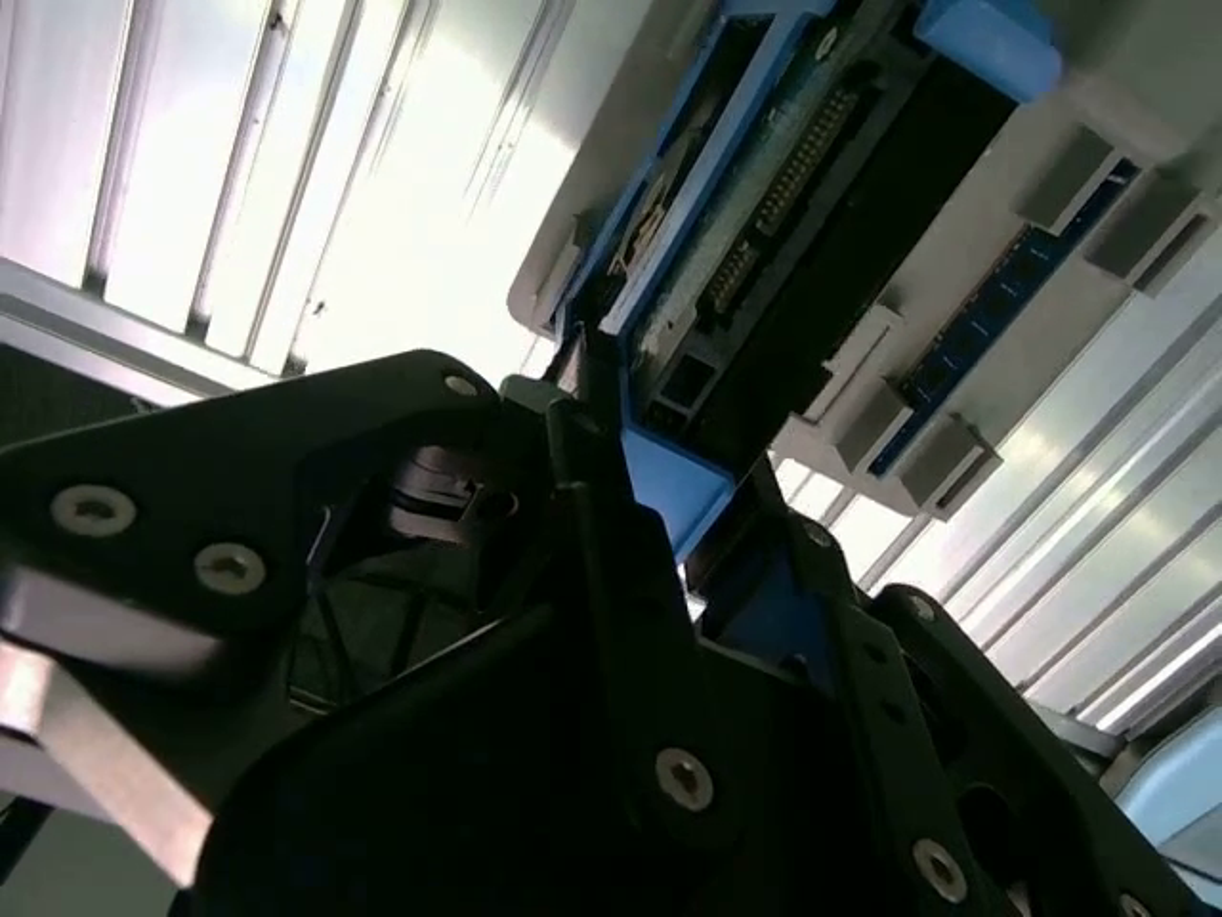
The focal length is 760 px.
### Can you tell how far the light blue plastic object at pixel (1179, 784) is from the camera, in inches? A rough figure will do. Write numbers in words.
fifteen inches

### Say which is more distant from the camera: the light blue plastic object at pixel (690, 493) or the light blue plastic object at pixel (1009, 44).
the light blue plastic object at pixel (690, 493)

